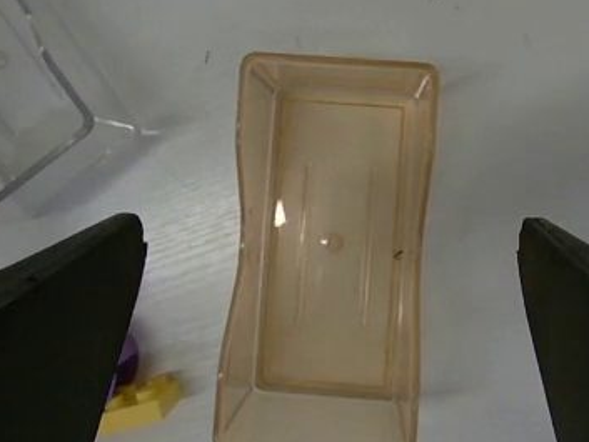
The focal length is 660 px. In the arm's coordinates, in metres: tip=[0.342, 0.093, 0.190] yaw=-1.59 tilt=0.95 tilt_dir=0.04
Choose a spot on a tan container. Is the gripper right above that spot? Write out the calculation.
Tan container: pixel (317, 382)
Spot straight below the gripper: (369, 214)
Error right in the picture: about -0.024 m
Error up in the picture: about -0.081 m
Picture right, in the arm's axes = (cos(yaw), sin(yaw)) = (cos(-1.59), sin(-1.59)) = (-0.019, -1.000)
Picture up, in the arm's axes = (-sin(yaw), cos(yaw)) = (1.000, -0.019)
Move = error right * picture right + error up * picture up = -0.024 * (-0.019, -1.000) + (-0.081) * (1.000, -0.019) = (-0.081, 0.026) m
Goal = tip + move = (0.342, 0.093) + (-0.081, 0.026) = (0.261, 0.119) m
Distance to move = sqrt((-0.081)^2 + 0.026^2) = 0.085 m
Lined up (within 0.02 m)? 0.085 >= 0.02, so no
